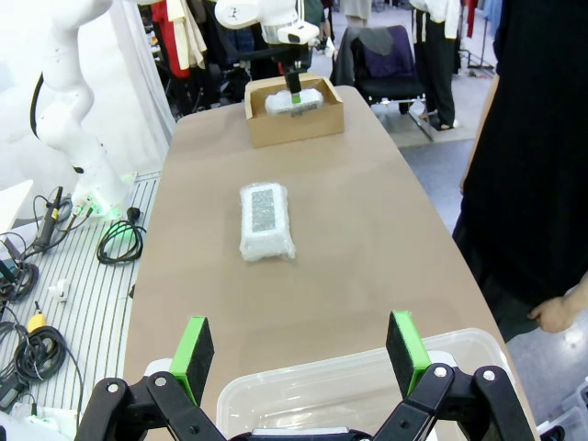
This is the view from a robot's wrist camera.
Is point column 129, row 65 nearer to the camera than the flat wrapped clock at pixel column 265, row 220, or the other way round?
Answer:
the flat wrapped clock at pixel column 265, row 220
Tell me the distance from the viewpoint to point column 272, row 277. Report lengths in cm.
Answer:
56 cm
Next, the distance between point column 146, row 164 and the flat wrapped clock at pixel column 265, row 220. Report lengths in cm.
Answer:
178 cm
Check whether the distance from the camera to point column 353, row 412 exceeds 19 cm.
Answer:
yep
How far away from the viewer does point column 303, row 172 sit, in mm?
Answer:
748 mm
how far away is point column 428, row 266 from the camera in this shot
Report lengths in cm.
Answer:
53 cm
